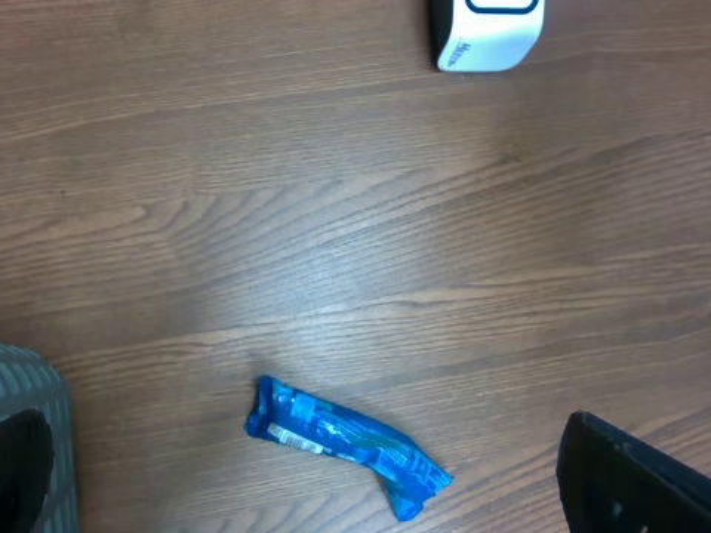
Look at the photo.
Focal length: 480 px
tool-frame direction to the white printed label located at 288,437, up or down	down
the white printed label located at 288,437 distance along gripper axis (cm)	22.7
